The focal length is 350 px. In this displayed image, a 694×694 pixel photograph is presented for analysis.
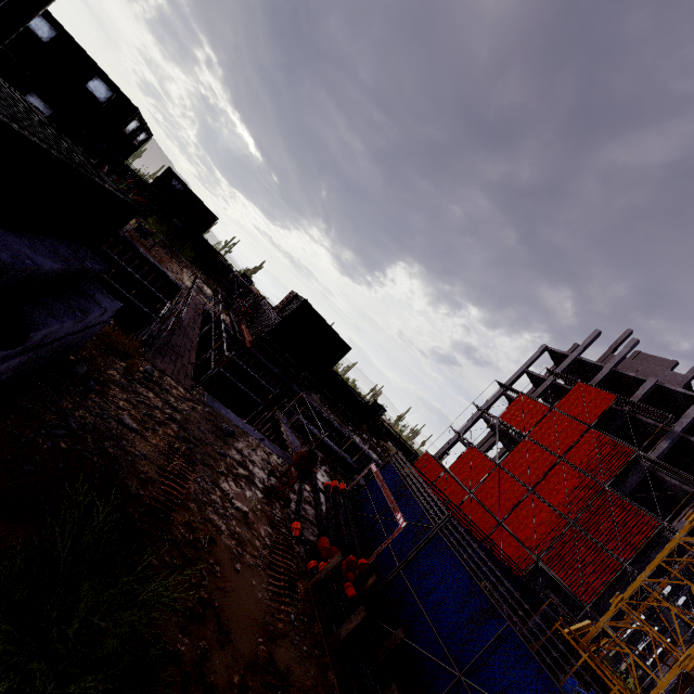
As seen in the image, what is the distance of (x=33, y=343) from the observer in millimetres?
4082

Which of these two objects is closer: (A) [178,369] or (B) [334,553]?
(B) [334,553]

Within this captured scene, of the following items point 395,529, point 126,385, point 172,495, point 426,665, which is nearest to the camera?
point 172,495

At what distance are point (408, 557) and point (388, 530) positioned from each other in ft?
4.43

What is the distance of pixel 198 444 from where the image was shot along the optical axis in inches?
289

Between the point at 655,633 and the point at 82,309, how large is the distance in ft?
76.2

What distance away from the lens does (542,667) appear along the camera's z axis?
494 centimetres

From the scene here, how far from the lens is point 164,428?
6.73m

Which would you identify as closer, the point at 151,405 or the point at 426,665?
the point at 426,665

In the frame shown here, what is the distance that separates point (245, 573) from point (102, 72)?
907 inches

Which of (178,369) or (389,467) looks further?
(389,467)

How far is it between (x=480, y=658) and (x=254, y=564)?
3.89 metres

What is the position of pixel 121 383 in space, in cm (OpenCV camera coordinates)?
(-441, 71, 680)

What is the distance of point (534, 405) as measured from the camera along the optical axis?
36.8 metres

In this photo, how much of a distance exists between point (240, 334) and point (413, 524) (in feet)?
55.4

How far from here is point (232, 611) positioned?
4660 millimetres

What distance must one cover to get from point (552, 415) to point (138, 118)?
40435 millimetres

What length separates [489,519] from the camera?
31703 mm

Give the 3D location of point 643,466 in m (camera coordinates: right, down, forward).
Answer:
(24.61, 9.94, 28.80)

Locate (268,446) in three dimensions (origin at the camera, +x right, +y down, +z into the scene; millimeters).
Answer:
(-2411, 3043, 10641)

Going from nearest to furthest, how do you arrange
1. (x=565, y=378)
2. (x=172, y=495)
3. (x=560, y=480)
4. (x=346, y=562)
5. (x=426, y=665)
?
(x=172, y=495) → (x=426, y=665) → (x=346, y=562) → (x=560, y=480) → (x=565, y=378)

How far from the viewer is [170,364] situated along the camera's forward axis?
30.9 feet

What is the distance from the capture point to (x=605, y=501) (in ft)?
93.2
